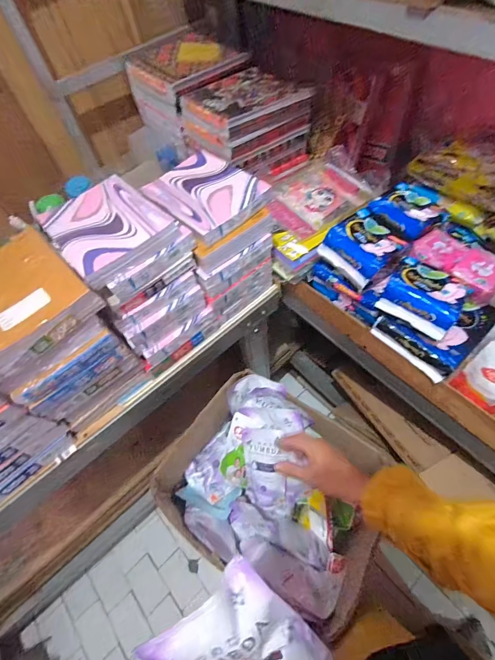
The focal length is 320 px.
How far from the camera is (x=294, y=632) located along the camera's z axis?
31.4 centimetres

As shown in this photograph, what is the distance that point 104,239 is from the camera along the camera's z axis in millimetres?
497

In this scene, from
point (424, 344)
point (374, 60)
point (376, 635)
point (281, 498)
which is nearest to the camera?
point (376, 635)

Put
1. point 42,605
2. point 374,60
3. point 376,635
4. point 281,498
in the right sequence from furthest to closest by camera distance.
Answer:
point 42,605
point 374,60
point 281,498
point 376,635

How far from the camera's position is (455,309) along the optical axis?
1.646 ft

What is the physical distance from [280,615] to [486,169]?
2.609ft

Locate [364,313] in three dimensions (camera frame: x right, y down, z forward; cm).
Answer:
(23.6, -3.3, 64.3)

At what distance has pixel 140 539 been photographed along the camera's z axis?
1154mm

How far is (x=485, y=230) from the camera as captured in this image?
68.5cm

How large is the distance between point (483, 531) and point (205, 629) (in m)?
0.288

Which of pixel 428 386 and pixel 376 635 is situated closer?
pixel 376 635

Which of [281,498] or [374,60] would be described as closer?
[281,498]

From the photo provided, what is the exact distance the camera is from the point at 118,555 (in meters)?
1.133

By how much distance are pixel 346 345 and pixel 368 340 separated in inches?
2.65

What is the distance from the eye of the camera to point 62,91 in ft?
2.531

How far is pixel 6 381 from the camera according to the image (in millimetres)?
431

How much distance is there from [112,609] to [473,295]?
1.414 metres

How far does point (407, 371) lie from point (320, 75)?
27.39 inches

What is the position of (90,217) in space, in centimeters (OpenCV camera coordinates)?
(-26.7, -19.0, 54.0)

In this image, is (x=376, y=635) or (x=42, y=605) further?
(x=42, y=605)

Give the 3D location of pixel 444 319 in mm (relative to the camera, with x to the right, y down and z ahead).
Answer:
(314, -16, 508)

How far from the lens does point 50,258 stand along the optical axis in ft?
1.617

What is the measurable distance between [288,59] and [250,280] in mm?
551
